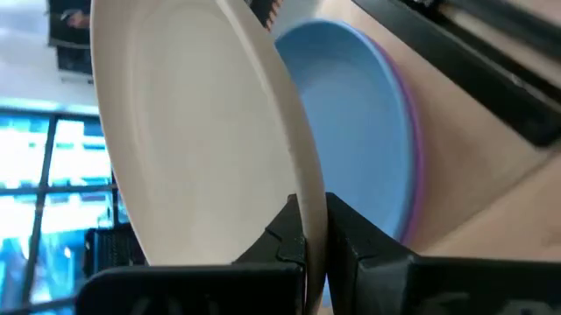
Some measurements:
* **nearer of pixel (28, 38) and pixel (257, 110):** pixel (257, 110)
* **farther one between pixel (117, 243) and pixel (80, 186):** pixel (80, 186)
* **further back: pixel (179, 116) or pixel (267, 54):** pixel (179, 116)
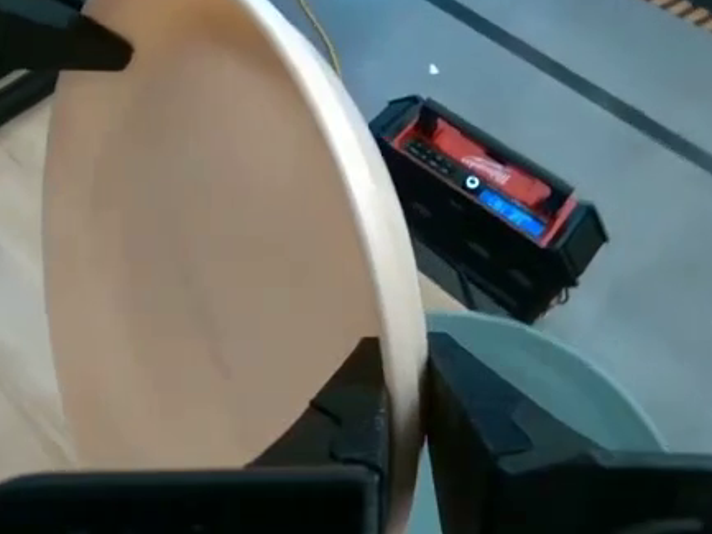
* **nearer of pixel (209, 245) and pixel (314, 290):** pixel (314, 290)
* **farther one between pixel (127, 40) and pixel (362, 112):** pixel (362, 112)
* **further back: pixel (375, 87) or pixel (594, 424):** pixel (375, 87)
